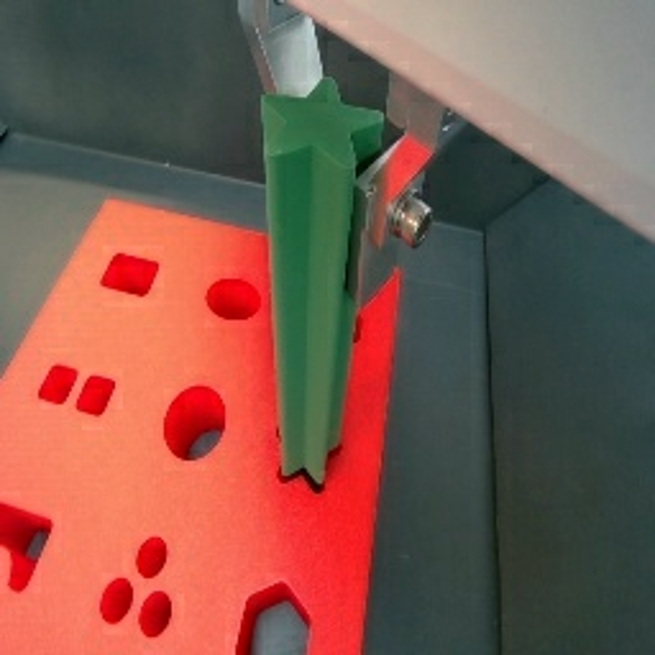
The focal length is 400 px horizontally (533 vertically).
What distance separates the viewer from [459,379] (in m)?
0.306

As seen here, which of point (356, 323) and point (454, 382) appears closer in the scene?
point (356, 323)

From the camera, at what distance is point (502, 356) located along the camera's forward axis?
11.86 inches

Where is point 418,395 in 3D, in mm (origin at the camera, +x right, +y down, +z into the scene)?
(73, 38, 299)

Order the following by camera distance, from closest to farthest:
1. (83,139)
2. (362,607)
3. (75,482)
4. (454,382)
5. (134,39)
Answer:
(362,607) < (75,482) < (454,382) < (134,39) < (83,139)

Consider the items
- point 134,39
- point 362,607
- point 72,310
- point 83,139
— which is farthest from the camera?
point 83,139

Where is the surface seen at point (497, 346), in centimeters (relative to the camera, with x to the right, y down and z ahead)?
(13.7, 1.1, 30.8)

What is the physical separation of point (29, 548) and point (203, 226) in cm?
18.8

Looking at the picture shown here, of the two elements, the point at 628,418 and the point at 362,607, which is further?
the point at 628,418

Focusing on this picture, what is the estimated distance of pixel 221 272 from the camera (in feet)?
0.915

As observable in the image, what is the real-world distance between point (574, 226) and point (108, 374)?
0.334 m

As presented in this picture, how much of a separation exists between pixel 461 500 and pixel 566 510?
0.201 ft

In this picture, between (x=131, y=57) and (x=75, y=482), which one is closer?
(x=75, y=482)

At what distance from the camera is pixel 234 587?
0.194m

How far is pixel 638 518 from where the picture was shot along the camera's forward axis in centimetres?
20.2

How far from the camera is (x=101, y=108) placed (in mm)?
382

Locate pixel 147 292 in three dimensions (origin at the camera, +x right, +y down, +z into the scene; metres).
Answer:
(-0.129, -0.019, 0.296)

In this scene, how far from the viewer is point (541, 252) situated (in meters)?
0.313

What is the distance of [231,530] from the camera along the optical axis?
206 mm

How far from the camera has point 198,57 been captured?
345mm

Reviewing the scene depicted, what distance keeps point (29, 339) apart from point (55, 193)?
175 mm

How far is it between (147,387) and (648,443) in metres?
0.281

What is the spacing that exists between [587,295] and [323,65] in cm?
24.1
